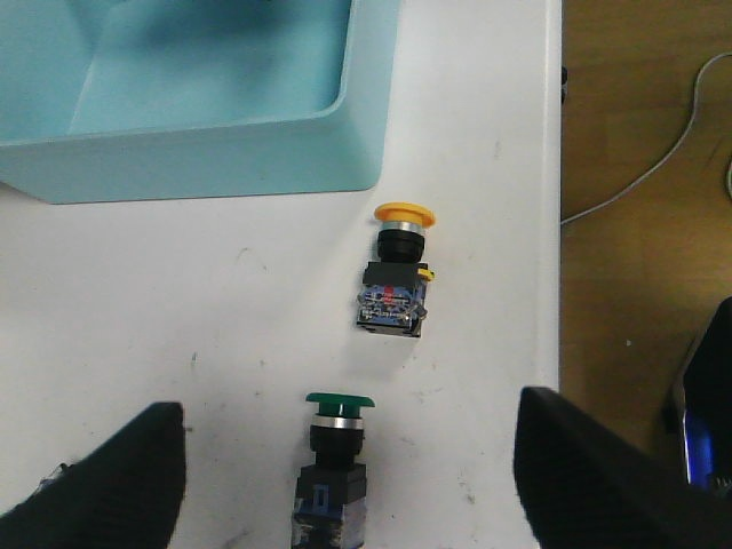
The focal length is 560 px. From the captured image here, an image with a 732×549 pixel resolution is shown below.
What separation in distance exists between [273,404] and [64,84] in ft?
1.120

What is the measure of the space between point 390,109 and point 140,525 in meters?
0.350

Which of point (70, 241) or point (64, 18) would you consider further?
point (64, 18)

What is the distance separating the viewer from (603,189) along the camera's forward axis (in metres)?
1.197

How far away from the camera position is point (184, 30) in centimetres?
48.7

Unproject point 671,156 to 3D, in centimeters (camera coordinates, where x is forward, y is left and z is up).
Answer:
(118.3, -63.8, 19.5)

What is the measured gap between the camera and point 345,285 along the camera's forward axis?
1.189ft

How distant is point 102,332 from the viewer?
405 mm

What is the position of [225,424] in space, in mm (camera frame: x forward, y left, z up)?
(353, 88, -110)

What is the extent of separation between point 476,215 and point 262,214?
5.95 inches

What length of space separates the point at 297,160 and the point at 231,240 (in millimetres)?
94

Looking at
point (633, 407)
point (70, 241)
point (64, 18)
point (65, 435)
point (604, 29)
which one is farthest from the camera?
point (604, 29)

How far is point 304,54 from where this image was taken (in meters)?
0.437

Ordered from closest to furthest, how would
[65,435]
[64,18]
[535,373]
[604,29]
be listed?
[535,373] < [65,435] < [64,18] < [604,29]

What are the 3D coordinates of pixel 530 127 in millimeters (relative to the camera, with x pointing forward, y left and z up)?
(362, -105, 78)

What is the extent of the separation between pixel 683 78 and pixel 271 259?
1186mm

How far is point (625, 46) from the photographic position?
4.210 ft

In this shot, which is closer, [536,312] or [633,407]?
[536,312]

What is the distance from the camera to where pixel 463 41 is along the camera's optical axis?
1.315 ft

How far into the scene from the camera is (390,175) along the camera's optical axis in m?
0.380

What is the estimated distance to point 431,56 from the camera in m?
0.405

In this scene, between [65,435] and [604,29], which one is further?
[604,29]

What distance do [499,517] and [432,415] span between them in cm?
6.0
